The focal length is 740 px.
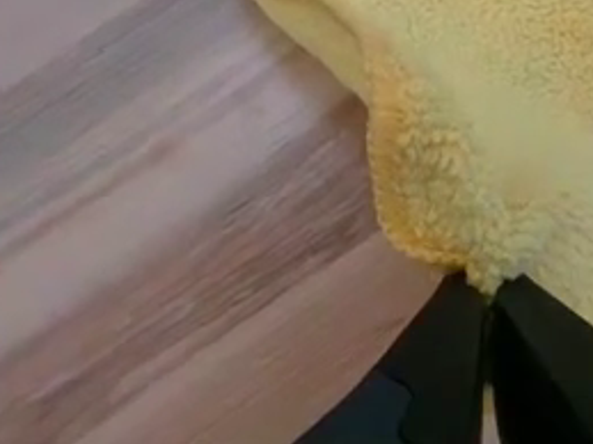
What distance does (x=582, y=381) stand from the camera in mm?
69

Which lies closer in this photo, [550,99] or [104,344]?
[550,99]

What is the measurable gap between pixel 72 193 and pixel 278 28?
70mm

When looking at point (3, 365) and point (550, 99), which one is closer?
point (550, 99)

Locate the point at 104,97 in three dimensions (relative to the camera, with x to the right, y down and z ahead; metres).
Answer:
(-0.050, -0.034, 0.206)

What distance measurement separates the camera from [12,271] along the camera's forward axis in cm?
20.7

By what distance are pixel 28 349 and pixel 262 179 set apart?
0.074 metres

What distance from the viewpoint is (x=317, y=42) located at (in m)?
0.192

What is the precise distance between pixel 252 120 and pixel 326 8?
37 mm

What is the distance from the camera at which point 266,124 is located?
0.662 feet

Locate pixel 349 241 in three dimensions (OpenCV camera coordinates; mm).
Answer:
(15, 5, 200)

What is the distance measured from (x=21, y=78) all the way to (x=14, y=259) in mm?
48

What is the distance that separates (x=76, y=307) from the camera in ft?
0.675

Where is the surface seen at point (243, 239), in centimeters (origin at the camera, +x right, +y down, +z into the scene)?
(-1.3, 0.4, 20.2)

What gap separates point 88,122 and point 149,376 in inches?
2.71

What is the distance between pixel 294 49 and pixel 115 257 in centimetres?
7.3

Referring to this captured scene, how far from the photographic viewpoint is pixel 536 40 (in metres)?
0.179

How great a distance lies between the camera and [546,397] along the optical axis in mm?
72

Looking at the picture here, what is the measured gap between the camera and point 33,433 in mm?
206

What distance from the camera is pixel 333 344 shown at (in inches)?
7.87
